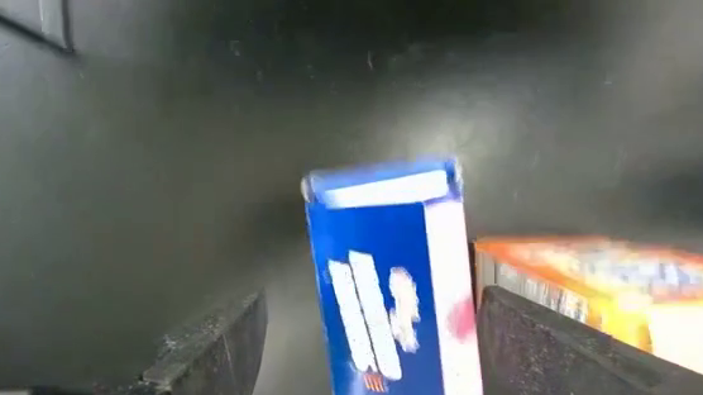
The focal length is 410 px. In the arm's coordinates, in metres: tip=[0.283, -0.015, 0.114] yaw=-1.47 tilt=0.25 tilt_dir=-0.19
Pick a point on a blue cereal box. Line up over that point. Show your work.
Blue cereal box: pixel (397, 298)
Spot straight below the gripper: (376, 303)
Error right in the image ≈ 0.003 m
Error up in the image ≈ 0.005 m
Image right, in the arm's axes = (cos(yaw), sin(yaw)) = (cos(-1.47), sin(-1.47)) = (0.101, -0.995)
Image up, in the arm's axes = (-sin(yaw), cos(yaw)) = (0.995, 0.101)
Move = error right × image right + error up × image up = 0.003 × (0.101, -0.995) + 0.005 × (0.995, 0.101) = (0.005, -0.002) m
Goal = tip + move = (0.283, -0.015) + (0.005, -0.002) = (0.288, -0.017) m
Distance to move = √(0.005² + (-0.002)²) = 0.005 m
Lined up to begin with (within 0.02 m)? 0.005 < 0.02, so yes
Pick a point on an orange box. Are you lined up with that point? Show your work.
Orange box: pixel (615, 285)
Spot straight below the gripper: (376, 303)
Error right in the image ≈ 0.089 m
Error up in the image ≈ -0.004 m
Image right, in the arm's axes = (cos(yaw), sin(yaw)) = (cos(-1.47), sin(-1.47)) = (0.101, -0.995)
Image up, in the arm's axes = (-sin(yaw), cos(yaw)) = (0.995, 0.101)
Move = error right × image right + error up × image up = 0.089 × (0.101, -0.995) + (-0.004) × (0.995, 0.101) = (0.005, -0.089) m
Goal = tip + move = (0.283, -0.015) + (0.005, -0.089) = (0.288, -0.104) m
Distance to move = √(0.005² + (-0.089)²) = 0.089 m
Lined up (within 0.02 m)? 0.089 ≥ 0.02, so no
